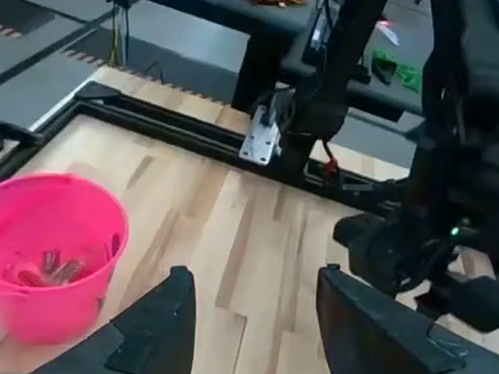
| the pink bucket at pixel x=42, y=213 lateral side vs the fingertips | left |
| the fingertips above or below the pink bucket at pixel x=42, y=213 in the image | below |
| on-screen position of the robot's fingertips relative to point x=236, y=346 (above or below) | above |
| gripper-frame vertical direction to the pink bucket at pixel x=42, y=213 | down |
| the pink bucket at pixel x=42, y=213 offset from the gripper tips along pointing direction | 33.4 centimeters |
